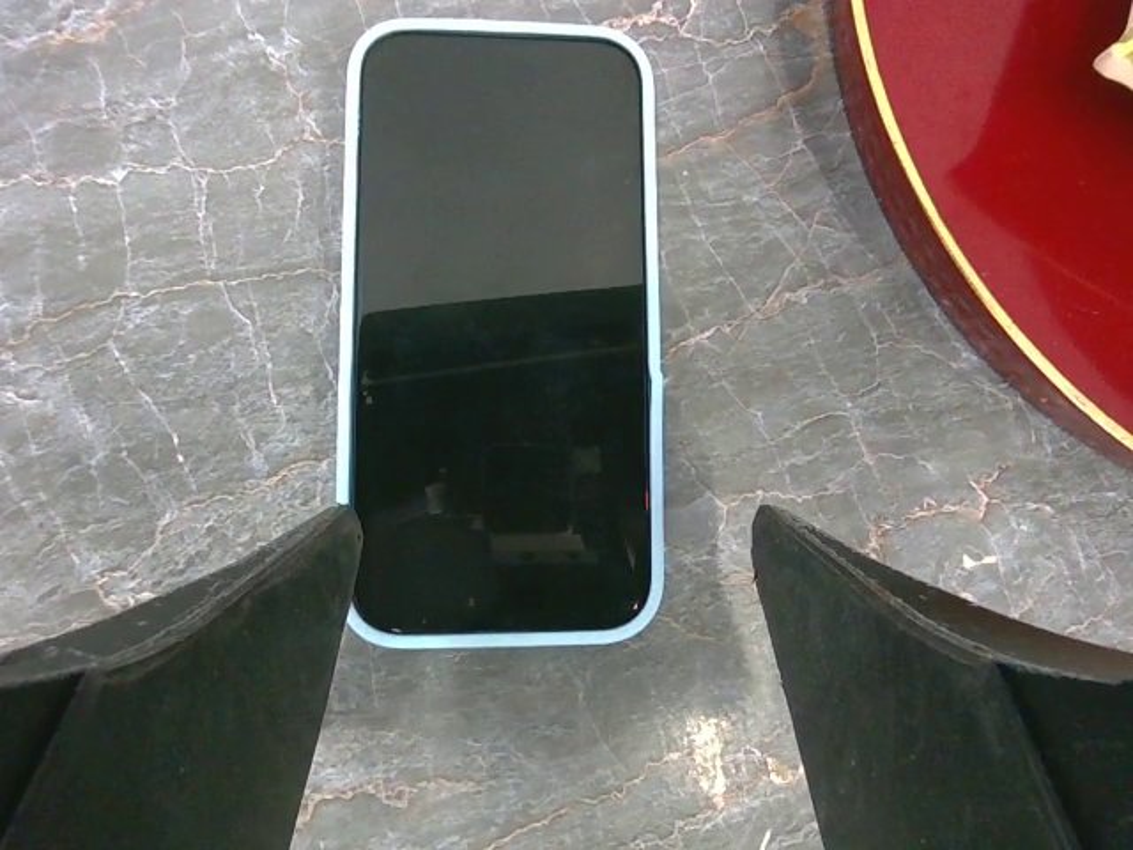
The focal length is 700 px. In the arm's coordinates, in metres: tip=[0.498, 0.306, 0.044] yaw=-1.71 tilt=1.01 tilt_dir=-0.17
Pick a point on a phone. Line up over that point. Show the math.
Phone: at (501, 353)
Where the gripper would land: (552, 523)
Offset right in the picture ≈ -0.012 m
Offset up in the picture ≈ 0.040 m
Picture right, in the arm's axes = (cos(yaw), sin(yaw)) = (cos(-1.71), sin(-1.71)) = (-0.139, -0.990)
Picture up, in the arm's axes = (-sin(yaw), cos(yaw)) = (0.990, -0.139)
Move = offset right × picture right + offset up × picture up = -0.012 × (-0.139, -0.990) + 0.040 × (0.990, -0.139) = (0.041, 0.006) m
Target = tip + move = (0.498, 0.306) + (0.041, 0.006) = (0.539, 0.312) m
Distance to move = √(0.041² + 0.006²) = 0.041 m
Lined up before moving (within 0.02 m)? 0.041 ≥ 0.02, so no
